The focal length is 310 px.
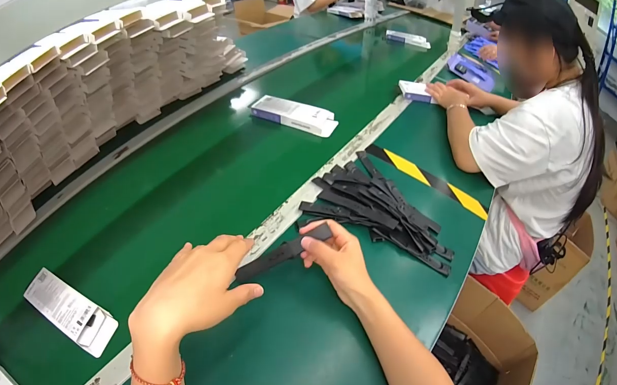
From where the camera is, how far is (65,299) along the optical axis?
1.182 feet

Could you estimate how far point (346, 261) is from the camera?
15.12 inches

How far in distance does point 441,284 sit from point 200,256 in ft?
1.264

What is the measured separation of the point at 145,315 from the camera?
201 millimetres

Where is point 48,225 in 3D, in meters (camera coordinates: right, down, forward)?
(-0.547, 0.057, 0.492)

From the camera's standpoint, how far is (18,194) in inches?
18.44

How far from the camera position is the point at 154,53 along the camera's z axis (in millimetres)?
674

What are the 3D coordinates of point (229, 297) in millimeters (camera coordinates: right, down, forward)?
(-66, 89, 249)

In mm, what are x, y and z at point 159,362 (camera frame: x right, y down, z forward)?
(-114, 134, 198)

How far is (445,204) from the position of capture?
58.2 cm

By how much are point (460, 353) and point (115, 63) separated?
133.8cm

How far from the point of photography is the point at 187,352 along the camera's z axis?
36.0 cm

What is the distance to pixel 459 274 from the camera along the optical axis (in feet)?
1.553

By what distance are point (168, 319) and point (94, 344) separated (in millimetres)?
283

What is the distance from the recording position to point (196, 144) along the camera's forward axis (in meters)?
0.741
